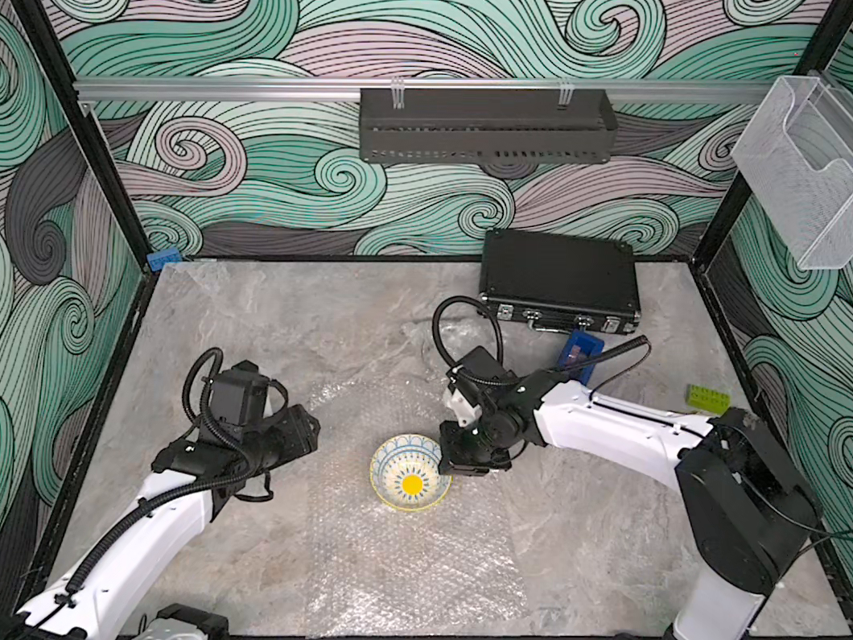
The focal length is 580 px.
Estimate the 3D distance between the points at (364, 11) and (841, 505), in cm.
105.6
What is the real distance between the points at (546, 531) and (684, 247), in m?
0.73
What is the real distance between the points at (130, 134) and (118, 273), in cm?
28.1
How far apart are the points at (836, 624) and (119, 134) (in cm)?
135.5
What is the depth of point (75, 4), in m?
0.88
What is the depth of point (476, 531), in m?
0.87
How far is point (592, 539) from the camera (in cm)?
86.4
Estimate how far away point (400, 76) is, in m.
0.98
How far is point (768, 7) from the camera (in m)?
0.89
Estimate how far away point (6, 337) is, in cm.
84.7
